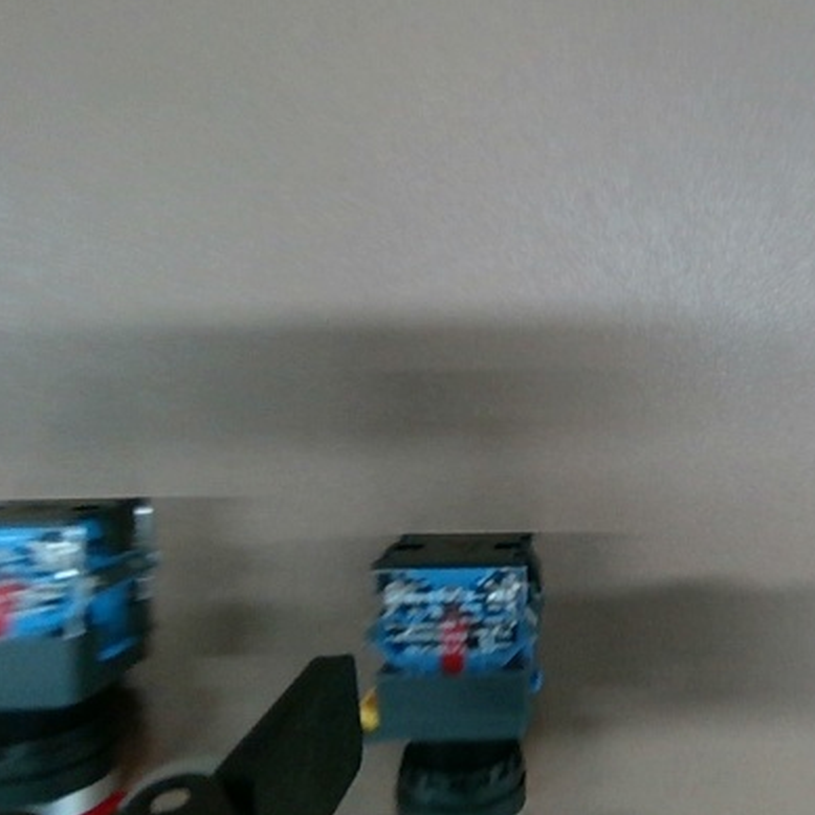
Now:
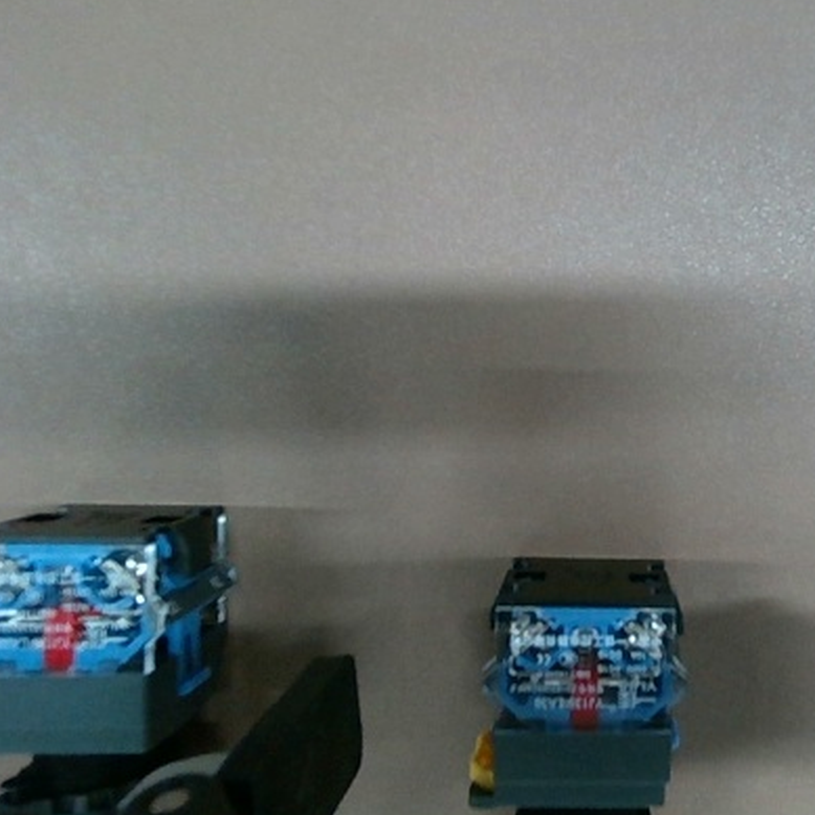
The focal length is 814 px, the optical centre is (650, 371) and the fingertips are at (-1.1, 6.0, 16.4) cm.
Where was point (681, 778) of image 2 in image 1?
[559, 722]
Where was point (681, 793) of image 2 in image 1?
[560, 735]
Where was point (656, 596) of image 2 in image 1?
[514, 558]
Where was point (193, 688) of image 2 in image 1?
[117, 653]
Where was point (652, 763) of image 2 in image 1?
[513, 700]
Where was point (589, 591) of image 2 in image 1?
[456, 556]
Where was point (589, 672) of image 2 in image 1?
[454, 623]
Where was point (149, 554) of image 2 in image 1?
[79, 536]
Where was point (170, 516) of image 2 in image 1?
[97, 505]
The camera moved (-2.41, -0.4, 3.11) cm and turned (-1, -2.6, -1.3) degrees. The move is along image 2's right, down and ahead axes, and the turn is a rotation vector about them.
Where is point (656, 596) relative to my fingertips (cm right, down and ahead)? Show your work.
Match in image 1: (514, 558)
Lens distortion: small
With the camera's turn undone = (514, 558) rotated by (1, 2.6, 1.3) degrees = (548, 539)
Shift in x = 548 - 656 = -108 px
Pixels from centre = 548 - 650 = -102 px
Depth = (focal length * move right - pixels from centre * move ahead) / shift = (814 * (-2.41) - (-102) * 3.11) / (-108) = (-1961.74 - (-317.22)) / (-108) = -1644.52 / (-108) = 15.2 cm
Right of the camera = (x - centre x) * depth / focal length = (656 - 650) * 15.2 / 814 = 0.1 cm
Down from the camera = (y - centre y) * depth / focal length = (596 - 371) * 15.2 / 814 = 4.2 cm
Offset = (right, down, depth) - fingertips = (0.1, 4.2, 15.2) - (-1.1, 6.0, 16.4) = (1.2, -1.8, -1.2) cm
Between the fingers? no
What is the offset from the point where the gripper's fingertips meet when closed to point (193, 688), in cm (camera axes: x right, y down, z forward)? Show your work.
Match in image 1: (117, 653)
Lens distortion: small
With the camera's turn undone = (117, 653) rotated by (1, 2.6, 1.3) degrees = (165, 618)
Shift in y = 618 - 688 = -70 px
Pixels from centre = 618 - 371 = 247 px
Depth = (focal length * move down - pixels from centre * move ahead) / shift = (814 * (-0.4) - 247 * 3.11) / (-70) = (-325.6 - 768.17) / (-70) = -1093.77 / (-70) = 15.6 cm
Right of the camera = (x - centre x) * depth / focal length = (193 - 650) * 15.6 / 814 = -8.8 cm
Down from the camera = (y - centre y) * depth / focal length = (688 - 371) * 15.6 / 814 = 6.1 cm
Offset = (right, down, depth) - fingertips = (-8.8, 6.1, 15.6) - (-1.1, 6.0, 16.4) = (-7.7, 0.1, -0.8) cm
Between the fingers? no
